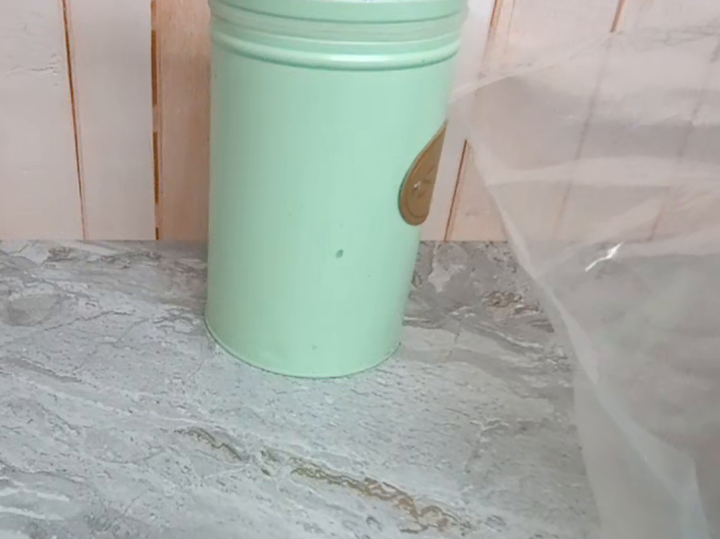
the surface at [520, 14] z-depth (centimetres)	46.0
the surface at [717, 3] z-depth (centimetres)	48.6
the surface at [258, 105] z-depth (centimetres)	29.0
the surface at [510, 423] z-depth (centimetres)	32.2
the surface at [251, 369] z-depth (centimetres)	33.0
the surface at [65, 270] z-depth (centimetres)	38.4
